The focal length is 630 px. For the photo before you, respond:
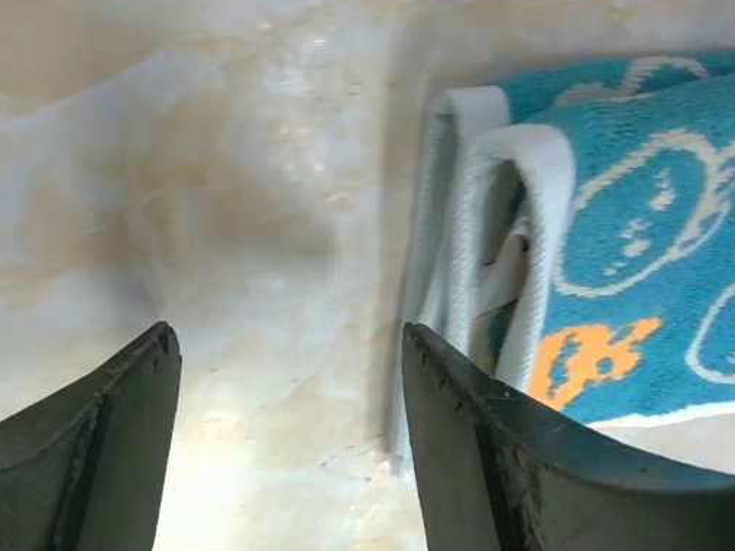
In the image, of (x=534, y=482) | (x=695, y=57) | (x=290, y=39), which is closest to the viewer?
(x=534, y=482)

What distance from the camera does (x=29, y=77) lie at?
112 mm

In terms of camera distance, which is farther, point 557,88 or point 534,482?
point 557,88

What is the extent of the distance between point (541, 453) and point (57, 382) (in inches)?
4.65

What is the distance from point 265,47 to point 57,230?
0.060 meters

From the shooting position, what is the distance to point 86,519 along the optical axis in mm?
77

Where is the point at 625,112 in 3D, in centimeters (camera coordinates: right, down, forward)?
(5.9, -3.8, 15.2)

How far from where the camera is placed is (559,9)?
6.27 inches

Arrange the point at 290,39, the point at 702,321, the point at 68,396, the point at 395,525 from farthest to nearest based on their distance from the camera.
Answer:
the point at 395,525
the point at 702,321
the point at 290,39
the point at 68,396

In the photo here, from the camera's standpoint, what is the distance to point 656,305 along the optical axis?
193 millimetres

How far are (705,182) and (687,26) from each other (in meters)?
0.047

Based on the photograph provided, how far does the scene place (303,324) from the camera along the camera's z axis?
171 mm

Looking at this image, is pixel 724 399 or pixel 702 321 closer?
pixel 702 321

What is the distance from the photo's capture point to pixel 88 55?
4.55 inches

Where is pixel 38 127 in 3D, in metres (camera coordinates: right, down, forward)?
(-0.066, -0.030, 0.117)

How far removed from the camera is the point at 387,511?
0.228 metres

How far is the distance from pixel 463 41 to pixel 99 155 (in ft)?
0.291

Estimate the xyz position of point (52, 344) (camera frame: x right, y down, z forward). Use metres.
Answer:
(-0.075, 0.017, 0.141)

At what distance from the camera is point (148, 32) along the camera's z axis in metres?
0.119

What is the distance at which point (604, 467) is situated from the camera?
2.85 inches

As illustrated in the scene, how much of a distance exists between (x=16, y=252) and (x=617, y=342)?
0.547 ft

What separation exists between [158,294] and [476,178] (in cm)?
8.0

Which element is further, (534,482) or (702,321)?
(702,321)
